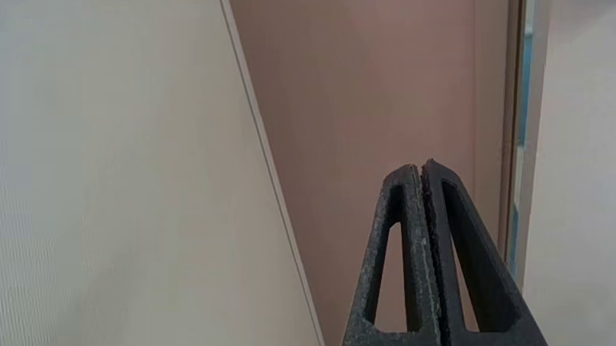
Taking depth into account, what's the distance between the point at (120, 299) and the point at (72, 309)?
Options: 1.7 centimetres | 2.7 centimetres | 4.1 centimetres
4.1 centimetres
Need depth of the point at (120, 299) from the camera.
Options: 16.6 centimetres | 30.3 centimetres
30.3 centimetres
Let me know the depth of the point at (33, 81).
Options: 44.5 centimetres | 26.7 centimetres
26.7 centimetres
